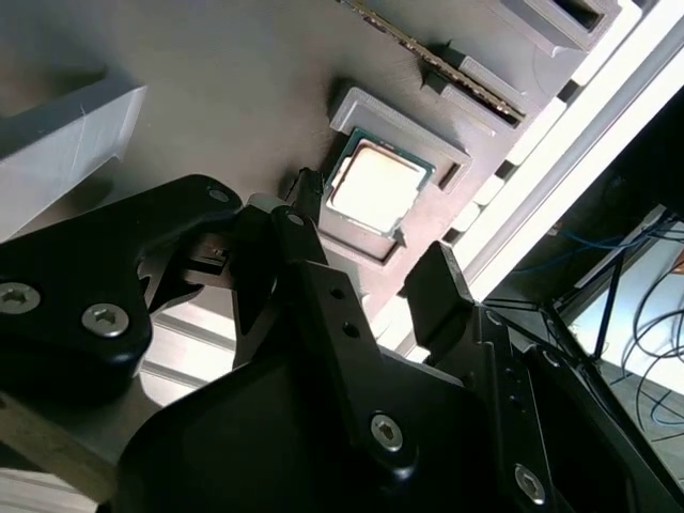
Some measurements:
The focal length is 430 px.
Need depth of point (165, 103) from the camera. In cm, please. 16.5
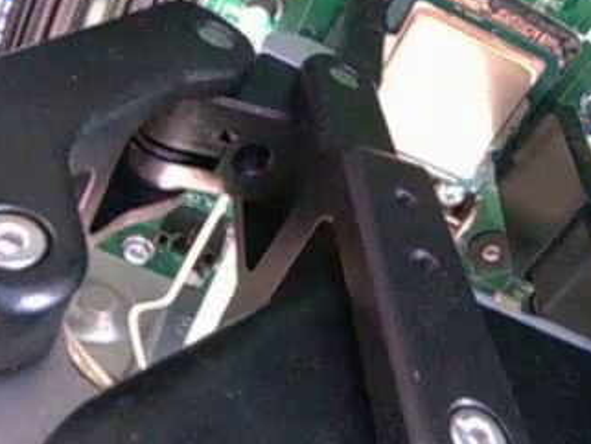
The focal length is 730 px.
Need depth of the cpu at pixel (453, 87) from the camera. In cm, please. 14.4
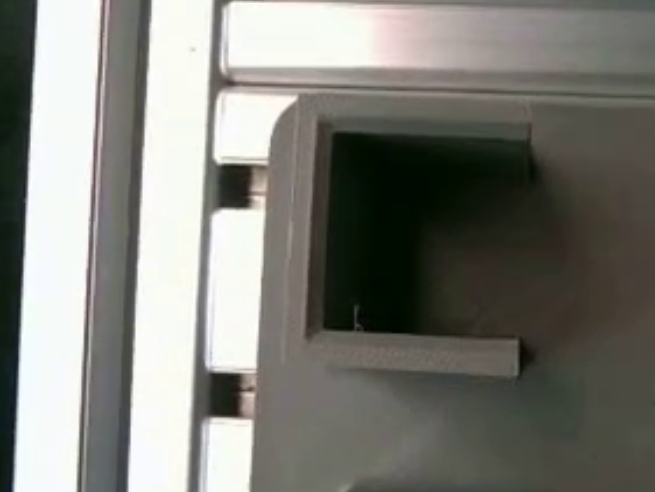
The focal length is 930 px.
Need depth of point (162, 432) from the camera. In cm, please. 18.3
